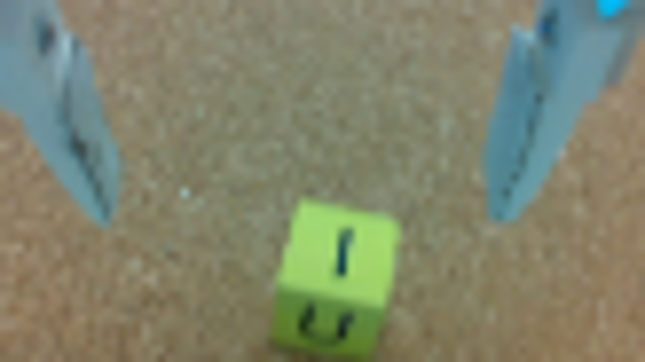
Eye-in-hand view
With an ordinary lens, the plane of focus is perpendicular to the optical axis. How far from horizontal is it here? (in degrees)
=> 40
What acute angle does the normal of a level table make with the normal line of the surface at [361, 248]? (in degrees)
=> 1
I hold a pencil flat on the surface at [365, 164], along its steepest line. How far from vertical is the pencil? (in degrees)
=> 90
